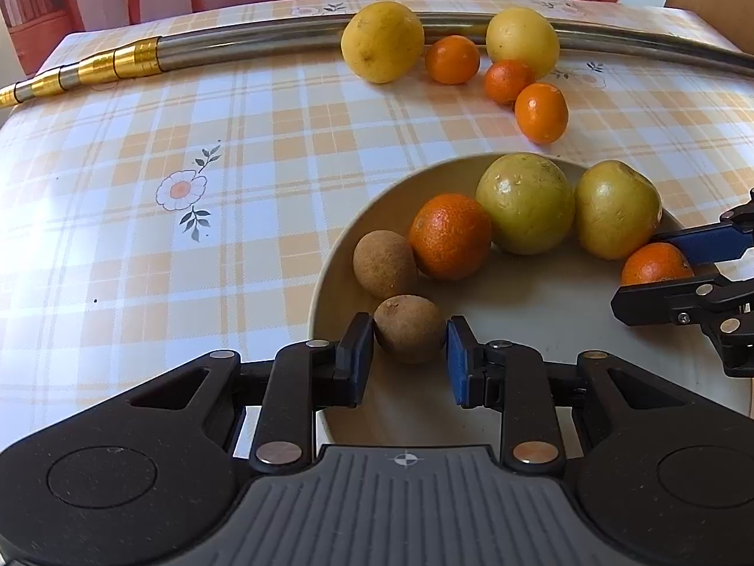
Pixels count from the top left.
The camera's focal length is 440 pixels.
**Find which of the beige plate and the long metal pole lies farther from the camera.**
the long metal pole

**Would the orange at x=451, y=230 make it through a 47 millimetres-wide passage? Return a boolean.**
true

